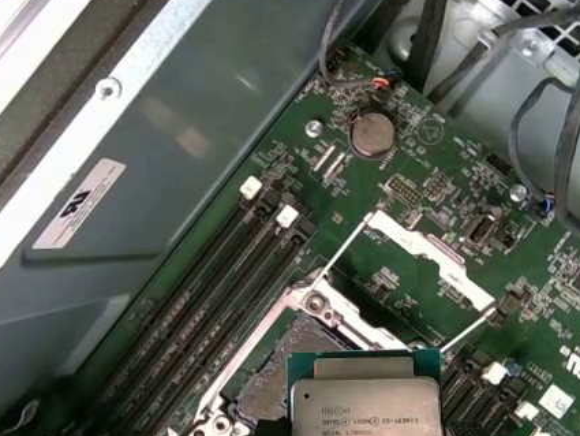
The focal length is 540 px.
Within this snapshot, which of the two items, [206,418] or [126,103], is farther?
[206,418]

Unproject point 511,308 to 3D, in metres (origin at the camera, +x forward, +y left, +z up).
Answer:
(0.243, -0.103, -0.042)

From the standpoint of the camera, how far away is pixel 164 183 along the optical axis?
19.6 cm

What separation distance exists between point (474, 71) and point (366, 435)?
0.639ft

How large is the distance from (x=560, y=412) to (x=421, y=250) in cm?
10.0

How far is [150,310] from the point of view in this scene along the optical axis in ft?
0.850

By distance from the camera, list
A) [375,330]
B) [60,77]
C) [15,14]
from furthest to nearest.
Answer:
[15,14] > [375,330] > [60,77]

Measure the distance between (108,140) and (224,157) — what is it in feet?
0.337

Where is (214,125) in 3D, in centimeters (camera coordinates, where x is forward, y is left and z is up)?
(19.8, 2.7, 3.3)

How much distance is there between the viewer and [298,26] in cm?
20.1

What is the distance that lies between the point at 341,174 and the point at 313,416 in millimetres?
133

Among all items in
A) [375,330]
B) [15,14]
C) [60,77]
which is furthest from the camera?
[15,14]

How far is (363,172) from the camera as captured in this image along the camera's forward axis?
25.4 cm

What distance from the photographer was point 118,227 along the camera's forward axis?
0.186m

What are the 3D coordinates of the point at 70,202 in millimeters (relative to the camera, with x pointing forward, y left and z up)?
(144, 56, 4)

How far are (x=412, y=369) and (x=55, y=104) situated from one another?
4.39 inches

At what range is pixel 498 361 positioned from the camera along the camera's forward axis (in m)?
0.244

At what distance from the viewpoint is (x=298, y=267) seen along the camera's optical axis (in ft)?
0.832

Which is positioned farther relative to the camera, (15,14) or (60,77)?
(15,14)

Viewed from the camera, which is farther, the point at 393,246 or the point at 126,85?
the point at 393,246

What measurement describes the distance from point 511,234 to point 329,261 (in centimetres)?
8.7

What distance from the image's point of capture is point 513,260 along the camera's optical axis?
0.806 ft

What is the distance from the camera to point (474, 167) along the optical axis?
24.9 cm
